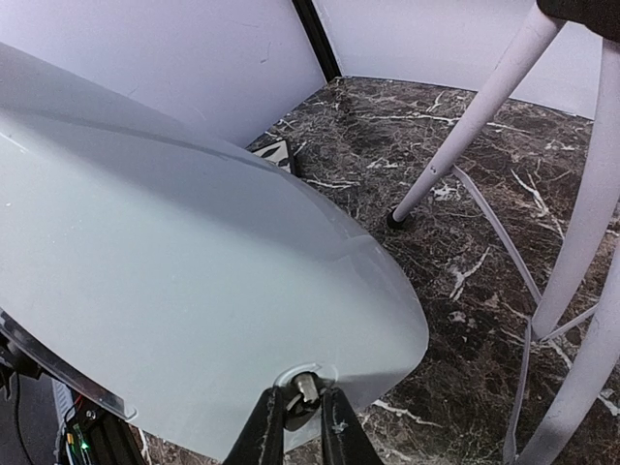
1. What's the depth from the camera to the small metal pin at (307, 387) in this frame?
0.088 m
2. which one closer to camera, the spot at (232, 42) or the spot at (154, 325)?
the spot at (154, 325)
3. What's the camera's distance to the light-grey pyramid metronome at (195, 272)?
0.070 m
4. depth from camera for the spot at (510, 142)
0.374 m
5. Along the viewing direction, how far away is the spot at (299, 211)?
0.098 m
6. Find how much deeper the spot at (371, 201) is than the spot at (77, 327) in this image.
0.336 m
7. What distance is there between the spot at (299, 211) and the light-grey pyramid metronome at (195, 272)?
0.039 m
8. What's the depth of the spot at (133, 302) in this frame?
0.069 m
